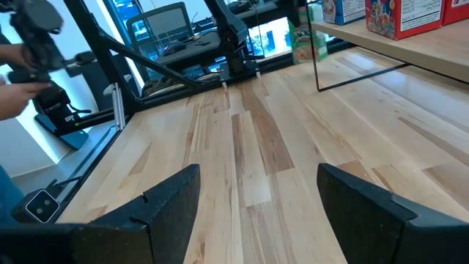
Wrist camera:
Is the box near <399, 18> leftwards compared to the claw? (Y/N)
N

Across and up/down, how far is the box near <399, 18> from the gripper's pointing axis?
right: 0.147 m, then up: 0.079 m

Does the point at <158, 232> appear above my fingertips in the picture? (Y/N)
N

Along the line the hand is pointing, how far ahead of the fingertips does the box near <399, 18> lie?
~0.160 m

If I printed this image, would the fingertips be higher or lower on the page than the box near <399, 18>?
lower

